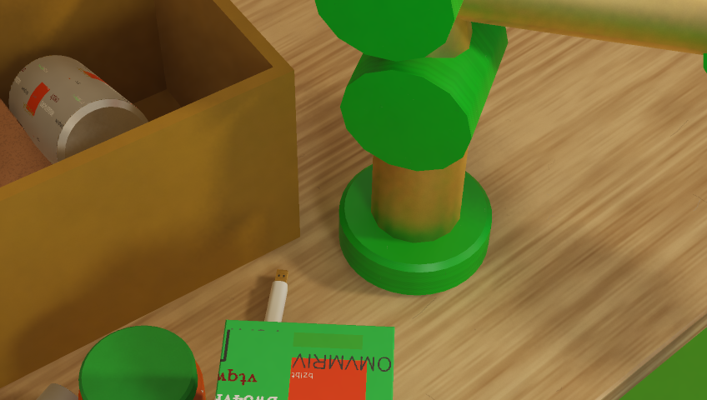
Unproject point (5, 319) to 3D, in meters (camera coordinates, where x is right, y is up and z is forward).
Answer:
(-0.222, -0.076, 0.780)

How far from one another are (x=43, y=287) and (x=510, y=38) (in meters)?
0.47

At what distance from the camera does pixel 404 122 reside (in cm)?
75.6

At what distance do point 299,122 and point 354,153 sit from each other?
2.21 inches

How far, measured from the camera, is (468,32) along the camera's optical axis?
746mm

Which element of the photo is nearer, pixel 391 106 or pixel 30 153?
pixel 391 106

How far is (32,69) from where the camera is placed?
2.846ft

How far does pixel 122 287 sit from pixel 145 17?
0.754 ft

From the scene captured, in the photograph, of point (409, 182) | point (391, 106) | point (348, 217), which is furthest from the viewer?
point (348, 217)

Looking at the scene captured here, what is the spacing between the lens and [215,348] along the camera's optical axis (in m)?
0.85

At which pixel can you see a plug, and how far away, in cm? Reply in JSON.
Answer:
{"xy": [277, 297], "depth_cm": 86.0}

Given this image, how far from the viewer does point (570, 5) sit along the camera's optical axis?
72.2 centimetres

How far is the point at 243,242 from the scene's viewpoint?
2.872ft

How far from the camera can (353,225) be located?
2.868 feet

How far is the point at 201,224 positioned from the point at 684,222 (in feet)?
1.20

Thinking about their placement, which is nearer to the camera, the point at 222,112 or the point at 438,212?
the point at 222,112

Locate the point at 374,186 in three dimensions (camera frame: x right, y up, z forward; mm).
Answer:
(15, 10, 853)

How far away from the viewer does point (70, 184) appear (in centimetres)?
73.3
